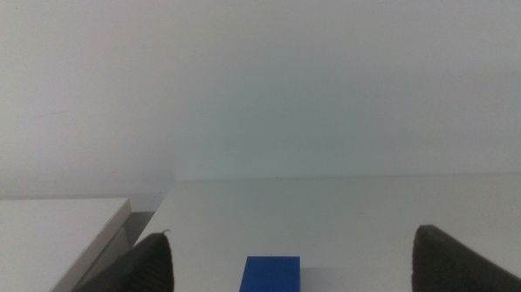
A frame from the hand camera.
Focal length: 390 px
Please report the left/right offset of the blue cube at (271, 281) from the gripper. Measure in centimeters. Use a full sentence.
The lateral shift required before the jaws line up with the blue cube at (271, 281) is 1.1 centimeters left.
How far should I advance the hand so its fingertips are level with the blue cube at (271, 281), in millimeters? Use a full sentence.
The forward distance from the fingertips along the gripper's axis to the blue cube at (271, 281) is 183 millimeters.
